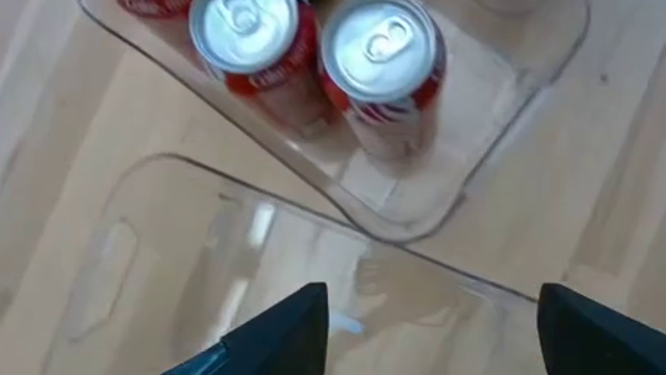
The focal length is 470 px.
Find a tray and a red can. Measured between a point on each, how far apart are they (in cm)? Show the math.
Tray: pixel (206, 248), depth: about 35.3 cm
Red can: pixel (251, 18), depth: about 22.2 cm
Offset across the image: about 13.5 cm
Depth offset = 35.3 - 22.2 = 13.1 cm
Distance = sqrt(offset across the image^2 + depth offset^2) = sqrt(13.5^2 + 13.1^2) = 18.8 cm
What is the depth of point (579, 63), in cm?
33.4
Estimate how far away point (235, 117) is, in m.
0.354
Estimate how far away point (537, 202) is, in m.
0.332
